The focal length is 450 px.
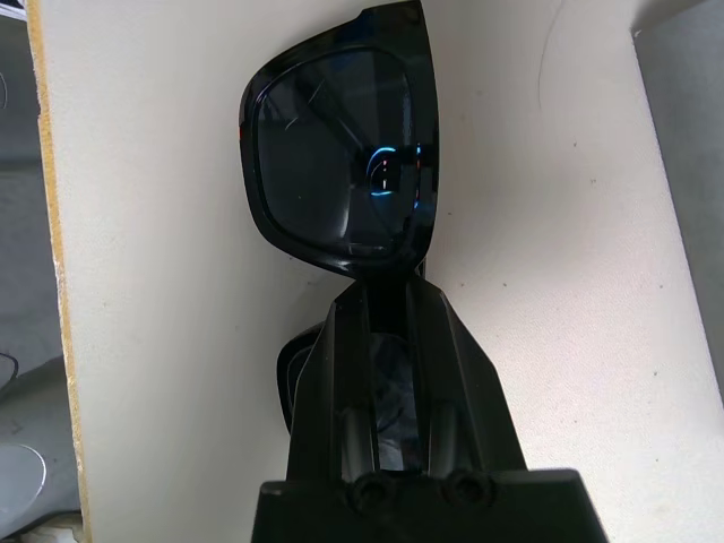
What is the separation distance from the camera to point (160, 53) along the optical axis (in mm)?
142

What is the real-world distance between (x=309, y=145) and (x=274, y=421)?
98 mm

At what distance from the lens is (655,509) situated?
17.3 centimetres

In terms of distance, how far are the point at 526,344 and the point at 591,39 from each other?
0.108m

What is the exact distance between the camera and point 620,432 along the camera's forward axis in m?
0.168

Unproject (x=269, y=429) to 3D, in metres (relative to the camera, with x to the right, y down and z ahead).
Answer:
(-0.031, 0.057, 0.160)

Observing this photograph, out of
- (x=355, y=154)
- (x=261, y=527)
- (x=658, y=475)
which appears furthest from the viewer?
(x=658, y=475)

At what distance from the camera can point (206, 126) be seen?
0.477 feet

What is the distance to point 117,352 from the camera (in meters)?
0.153

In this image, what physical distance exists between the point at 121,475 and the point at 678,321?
0.212 meters

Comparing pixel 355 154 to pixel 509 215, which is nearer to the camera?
pixel 355 154

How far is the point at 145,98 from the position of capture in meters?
0.143

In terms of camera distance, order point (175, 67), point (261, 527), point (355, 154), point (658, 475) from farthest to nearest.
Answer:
point (658, 475), point (175, 67), point (355, 154), point (261, 527)

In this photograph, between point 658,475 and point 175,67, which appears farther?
point 658,475

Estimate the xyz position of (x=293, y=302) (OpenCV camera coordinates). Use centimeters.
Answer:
(-2.2, 1.1, 15.5)

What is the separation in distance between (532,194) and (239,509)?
0.512 ft

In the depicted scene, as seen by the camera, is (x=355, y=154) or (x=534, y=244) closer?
(x=355, y=154)

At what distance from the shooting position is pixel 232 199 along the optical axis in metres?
0.149

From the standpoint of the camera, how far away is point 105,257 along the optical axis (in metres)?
0.149

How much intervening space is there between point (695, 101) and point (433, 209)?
0.299 ft

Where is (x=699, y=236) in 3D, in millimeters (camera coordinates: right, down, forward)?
(116, -11, 148)

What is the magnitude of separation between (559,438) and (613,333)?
45 mm

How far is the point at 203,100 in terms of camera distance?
0.473 ft
